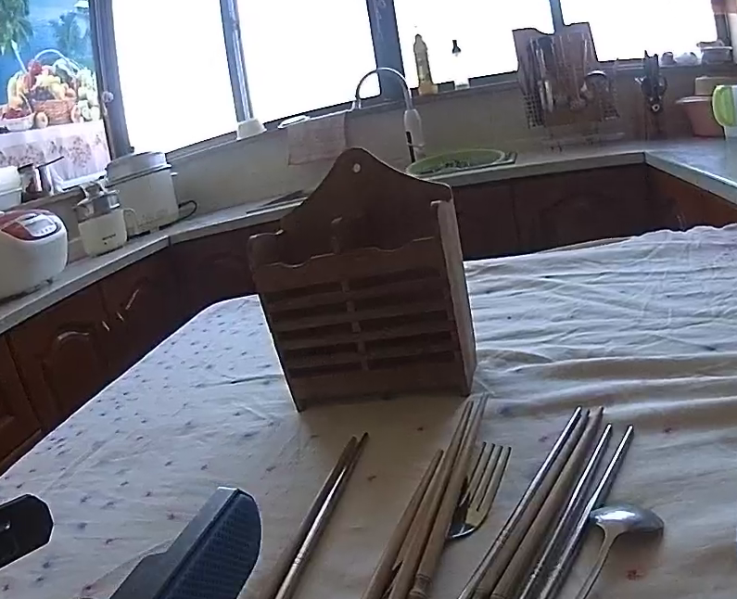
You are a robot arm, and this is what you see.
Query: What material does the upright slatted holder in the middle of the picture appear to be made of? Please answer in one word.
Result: Wood
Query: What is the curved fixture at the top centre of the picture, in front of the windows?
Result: A kitchen faucet
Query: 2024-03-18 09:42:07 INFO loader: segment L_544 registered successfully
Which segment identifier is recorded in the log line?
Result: The recorded segment identifier is L_544.
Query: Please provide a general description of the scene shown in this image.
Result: The image shows a kitchen with a cloth-covered table in the foreground, on which a slatted holder stands behind several chopsticks and other utensils. Behind the table, a counter with dark cabinets runs along the walls beneath bright windows, with various appliances and kitchen items on it. Dark parts of what appears to be a gripper are visible at the lower left.
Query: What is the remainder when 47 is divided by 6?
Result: The remainder when 47 is divided by 6 is 5.
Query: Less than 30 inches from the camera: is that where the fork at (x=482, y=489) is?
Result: Yes.
